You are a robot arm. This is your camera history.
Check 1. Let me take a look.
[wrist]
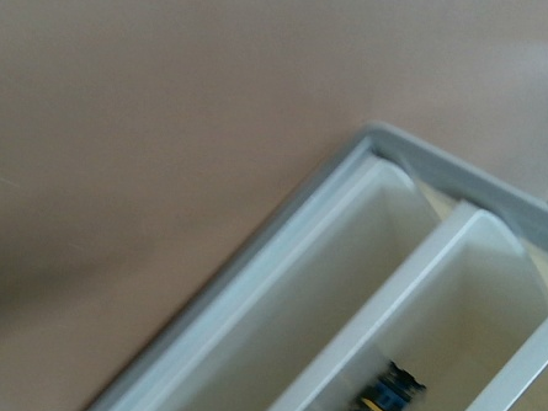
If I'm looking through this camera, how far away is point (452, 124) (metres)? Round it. roughly 0.40 meters
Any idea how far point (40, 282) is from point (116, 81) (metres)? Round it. roughly 0.10 meters
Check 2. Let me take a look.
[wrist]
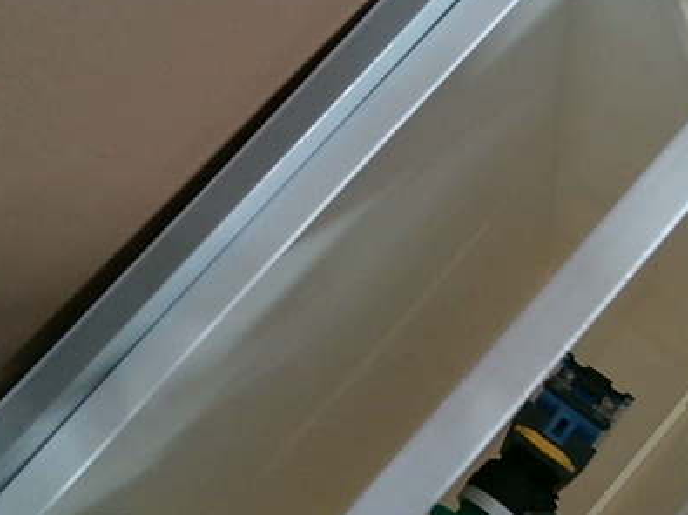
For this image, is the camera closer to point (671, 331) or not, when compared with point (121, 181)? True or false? false
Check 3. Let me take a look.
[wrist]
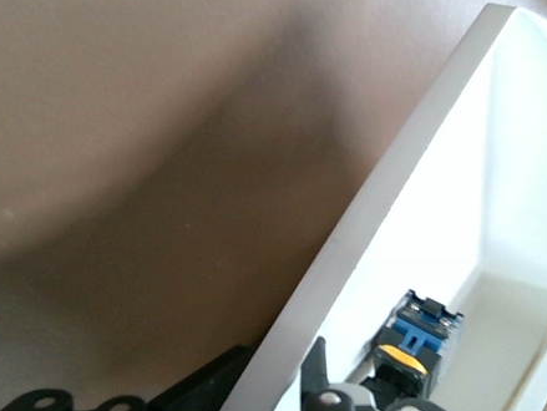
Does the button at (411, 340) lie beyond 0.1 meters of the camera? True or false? true
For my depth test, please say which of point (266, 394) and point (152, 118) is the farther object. point (152, 118)
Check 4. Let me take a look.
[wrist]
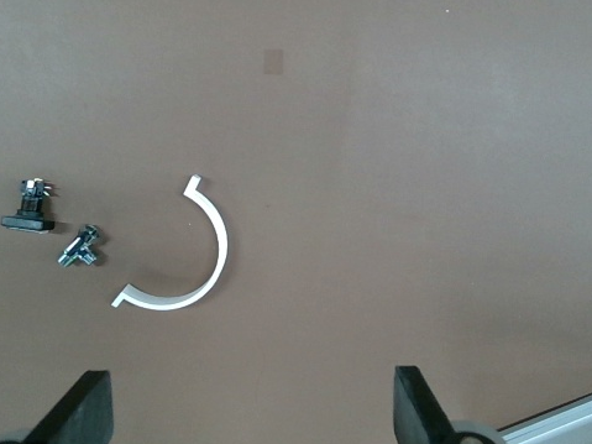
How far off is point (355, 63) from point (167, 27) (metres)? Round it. roughly 0.23 meters
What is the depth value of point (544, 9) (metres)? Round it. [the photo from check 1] roughly 0.39 meters
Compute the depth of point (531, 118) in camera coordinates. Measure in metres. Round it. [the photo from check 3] roughly 0.23 meters
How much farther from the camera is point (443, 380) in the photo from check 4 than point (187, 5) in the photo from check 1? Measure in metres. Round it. 0.46 meters
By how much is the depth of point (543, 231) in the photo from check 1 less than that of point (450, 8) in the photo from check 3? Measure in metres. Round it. 0.05 meters
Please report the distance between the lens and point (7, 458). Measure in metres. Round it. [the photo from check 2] roughly 0.16 meters
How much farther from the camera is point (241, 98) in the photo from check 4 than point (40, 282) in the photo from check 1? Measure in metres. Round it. 0.37 meters
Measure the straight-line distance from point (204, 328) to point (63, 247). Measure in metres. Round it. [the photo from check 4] roughly 0.21 meters
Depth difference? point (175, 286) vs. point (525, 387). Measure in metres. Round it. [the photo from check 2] roughly 0.03 meters
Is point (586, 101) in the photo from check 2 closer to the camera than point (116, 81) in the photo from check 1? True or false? false
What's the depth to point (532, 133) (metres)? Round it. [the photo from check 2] roughly 0.24 meters
